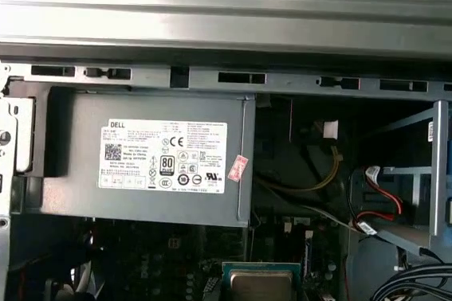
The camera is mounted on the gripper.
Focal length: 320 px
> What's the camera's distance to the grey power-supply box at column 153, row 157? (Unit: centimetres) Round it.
The camera is 19 cm from the grey power-supply box at column 153, row 157.
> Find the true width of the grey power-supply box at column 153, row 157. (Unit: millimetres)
It measures about 78 mm.
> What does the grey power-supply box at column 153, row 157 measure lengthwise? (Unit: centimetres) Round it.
I make the grey power-supply box at column 153, row 157 about 12 cm.
